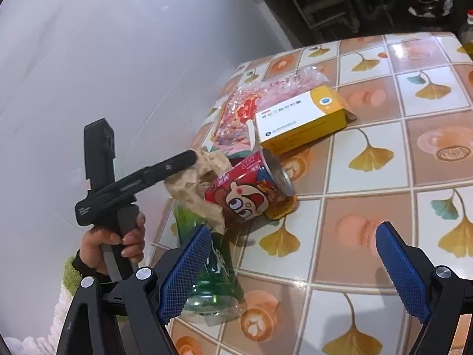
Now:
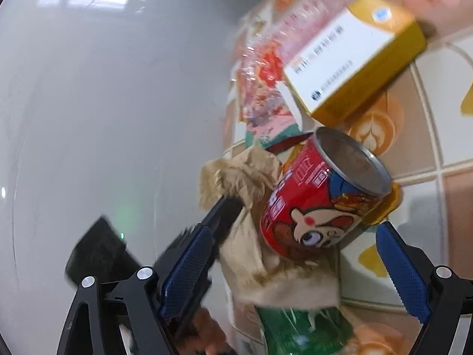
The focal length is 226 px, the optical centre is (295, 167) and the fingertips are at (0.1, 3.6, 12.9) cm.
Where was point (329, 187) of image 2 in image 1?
[258, 173]
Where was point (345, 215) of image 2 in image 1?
[260, 194]
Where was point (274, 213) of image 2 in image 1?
[220, 182]
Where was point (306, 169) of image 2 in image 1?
[250, 161]
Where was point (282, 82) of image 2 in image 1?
[251, 120]
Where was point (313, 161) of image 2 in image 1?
[256, 159]
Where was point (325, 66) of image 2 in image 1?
[280, 119]
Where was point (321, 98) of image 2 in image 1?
[270, 136]
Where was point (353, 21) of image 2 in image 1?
[308, 99]
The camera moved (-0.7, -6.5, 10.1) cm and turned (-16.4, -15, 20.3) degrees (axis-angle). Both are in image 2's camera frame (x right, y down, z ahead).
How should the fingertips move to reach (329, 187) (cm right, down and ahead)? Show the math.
Same point in image 1: (258, 173)
Lens distortion: small
Without the rotation = (258, 173) rotated by (16.4, 15, -20.3) degrees = (309, 111)
Shift in y = 111 - 187 = -76 px
Pixels from centre = 111 - 167 = -56 px
Depth = (focal length * move down - pixels from centre * move ahead) / shift = (226 * (-6.5) - (-56) * 10.1) / (-76) = (-1469 - (-565.6)) / (-76) = -903.4 / (-76) = 11.9 cm
Right of the camera = (x - centre x) * depth / focal length = (329 - 295) * 11.9 / 226 = 1.8 cm
Down from the camera = (y - centre y) * depth / focal length = (187 - 167) * 11.9 / 226 = 1.1 cm
Offset = (right, down, depth) - fingertips = (1.8, 1.1, 11.9) - (0.1, 3.6, 12.9) = (1.7, -2.5, -1.0) cm
Would closing now pinch that exact spot? no
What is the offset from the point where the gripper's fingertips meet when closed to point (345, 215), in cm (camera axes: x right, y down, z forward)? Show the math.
Same point in image 1: (260, 194)
Lens distortion: small
Without the rotation = (260, 194) rotated by (16.4, 15, -20.3) degrees = (319, 130)
Shift in y = 130 - 215 = -85 px
Pixels from centre = 130 - 167 = -37 px
Depth = (focal length * move down - pixels from centre * move ahead) / shift = (226 * (-6.5) - (-37) * 10.1) / (-85) = (-1469 - (-373.7)) / (-85) = -1095.3 / (-85) = 12.9 cm
Right of the camera ~ 2.9 cm
Down from the camera ~ 2.9 cm
Offset = (right, down, depth) - fingertips = (2.9, 2.9, 12.9) - (0.1, 3.6, 12.9) = (2.8, -0.7, 0.0) cm
Would closing now pinch that exact spot? maybe
